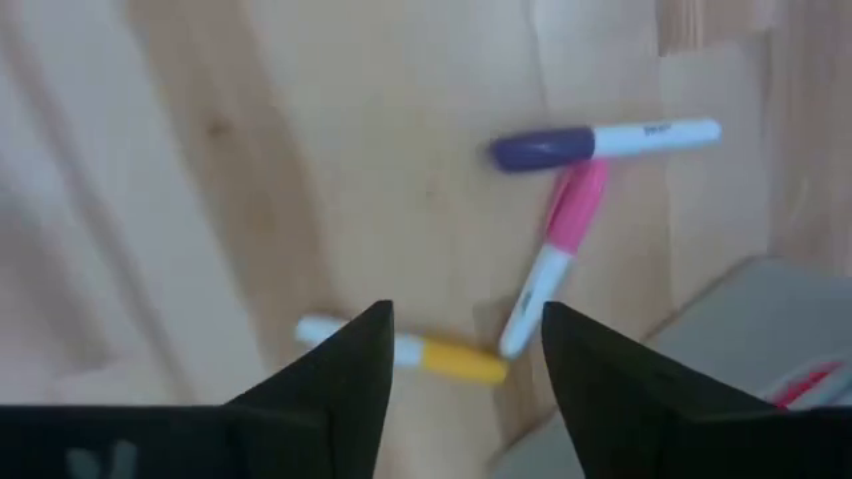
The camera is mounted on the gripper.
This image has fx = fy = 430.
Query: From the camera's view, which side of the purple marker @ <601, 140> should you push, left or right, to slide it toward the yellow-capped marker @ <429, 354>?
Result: right
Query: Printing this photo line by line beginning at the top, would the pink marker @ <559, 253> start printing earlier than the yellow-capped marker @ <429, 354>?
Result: yes
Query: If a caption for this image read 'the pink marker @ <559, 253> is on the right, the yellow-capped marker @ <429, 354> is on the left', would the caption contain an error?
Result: no
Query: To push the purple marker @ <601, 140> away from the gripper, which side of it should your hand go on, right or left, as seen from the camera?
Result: left
